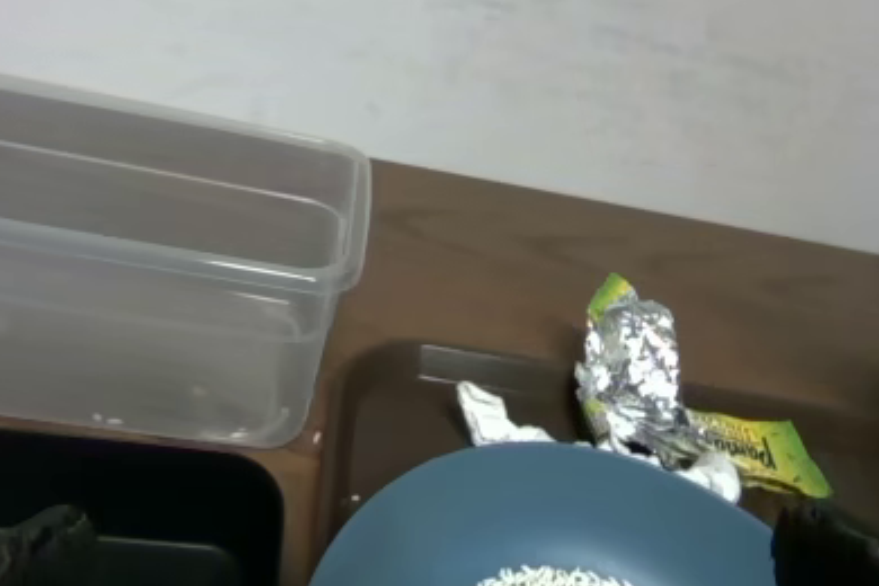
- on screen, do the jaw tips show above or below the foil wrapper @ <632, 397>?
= Below.
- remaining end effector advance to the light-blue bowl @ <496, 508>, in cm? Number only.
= 14.6
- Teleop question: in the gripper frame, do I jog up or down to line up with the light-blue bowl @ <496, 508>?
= down
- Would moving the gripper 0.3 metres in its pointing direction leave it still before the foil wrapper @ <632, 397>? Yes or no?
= No.
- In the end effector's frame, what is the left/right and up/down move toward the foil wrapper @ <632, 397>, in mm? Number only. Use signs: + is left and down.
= (-97, 137)
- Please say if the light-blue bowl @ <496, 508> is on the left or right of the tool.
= right
